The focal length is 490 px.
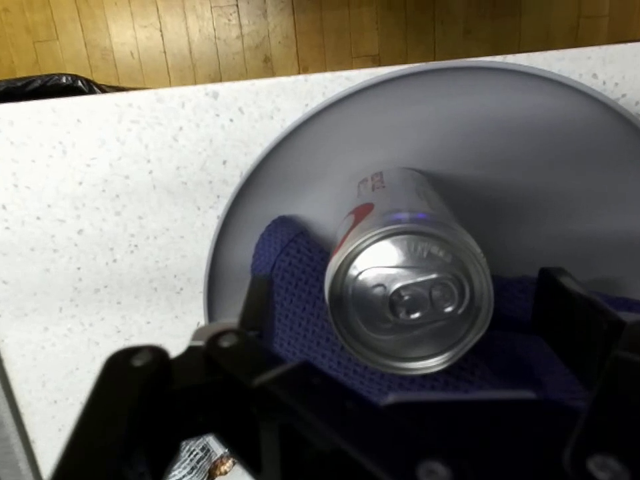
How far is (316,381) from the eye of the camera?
0.092 meters

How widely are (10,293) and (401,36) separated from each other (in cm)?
93.5

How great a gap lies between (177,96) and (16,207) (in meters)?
0.116

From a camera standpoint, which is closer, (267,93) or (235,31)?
(267,93)

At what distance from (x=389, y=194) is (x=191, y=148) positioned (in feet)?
0.391

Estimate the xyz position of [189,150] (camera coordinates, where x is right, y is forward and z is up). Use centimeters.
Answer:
(-7.0, 25.8, 4.8)

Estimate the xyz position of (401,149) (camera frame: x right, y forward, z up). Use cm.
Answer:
(4.1, 24.7, 4.6)

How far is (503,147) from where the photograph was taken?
24.4cm

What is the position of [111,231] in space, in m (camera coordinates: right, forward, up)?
(-0.119, 0.275, 0.005)

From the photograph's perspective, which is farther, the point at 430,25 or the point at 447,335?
the point at 430,25

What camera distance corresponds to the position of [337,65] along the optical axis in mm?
1050

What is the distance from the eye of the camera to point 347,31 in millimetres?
1025

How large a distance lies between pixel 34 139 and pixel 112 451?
234 millimetres

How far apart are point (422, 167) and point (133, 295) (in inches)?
7.18

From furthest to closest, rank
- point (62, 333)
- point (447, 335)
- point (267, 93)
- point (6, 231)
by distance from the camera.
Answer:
point (62, 333) → point (6, 231) → point (267, 93) → point (447, 335)

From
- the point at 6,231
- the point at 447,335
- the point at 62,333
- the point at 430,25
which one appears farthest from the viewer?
the point at 430,25

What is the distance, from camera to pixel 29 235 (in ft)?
0.915

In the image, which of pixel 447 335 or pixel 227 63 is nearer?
pixel 447 335

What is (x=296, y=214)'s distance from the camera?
0.853 feet

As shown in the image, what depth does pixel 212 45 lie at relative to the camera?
105.2cm

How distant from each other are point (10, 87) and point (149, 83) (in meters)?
0.524

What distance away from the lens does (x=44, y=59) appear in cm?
108.5

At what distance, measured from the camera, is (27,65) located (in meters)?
1.093
